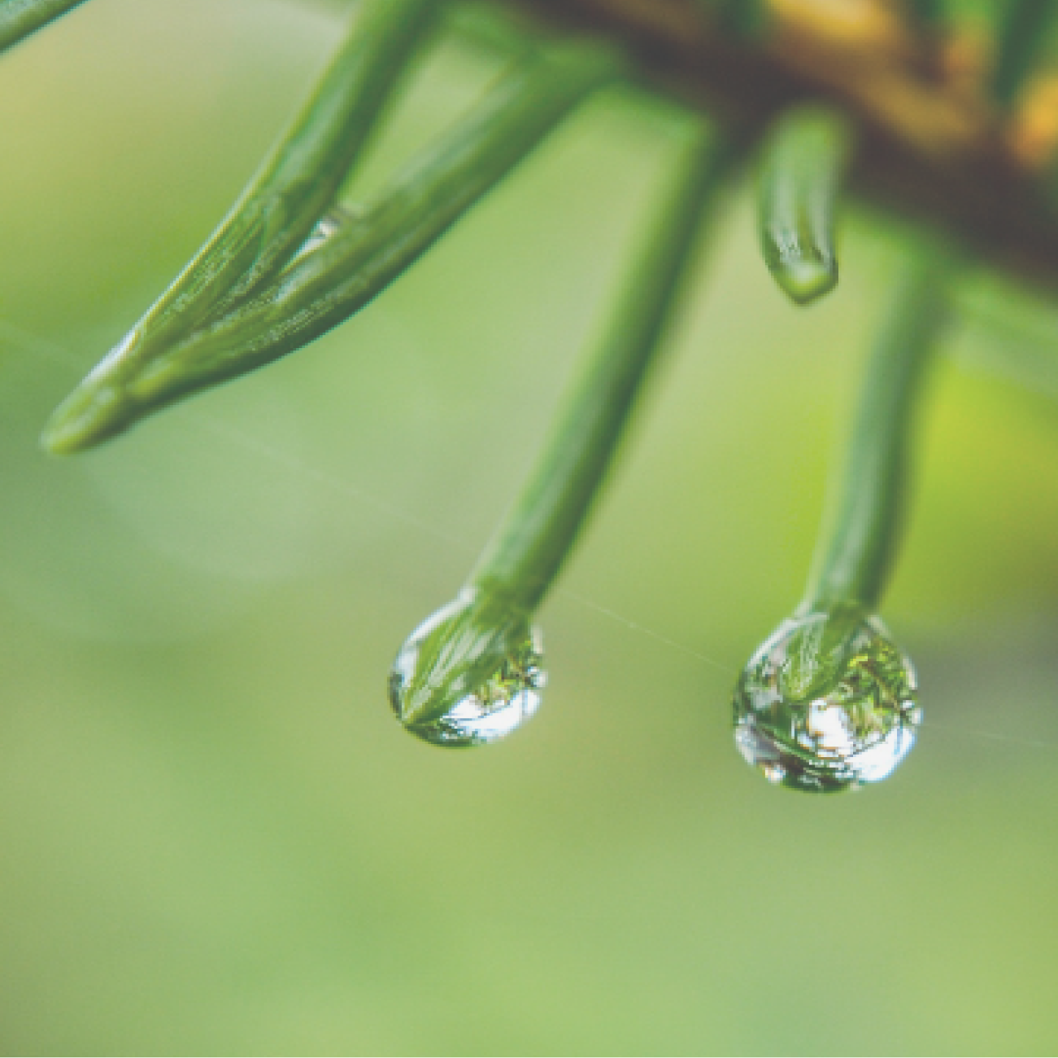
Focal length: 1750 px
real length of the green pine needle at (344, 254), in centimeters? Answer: 1
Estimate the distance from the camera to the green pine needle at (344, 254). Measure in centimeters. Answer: 3
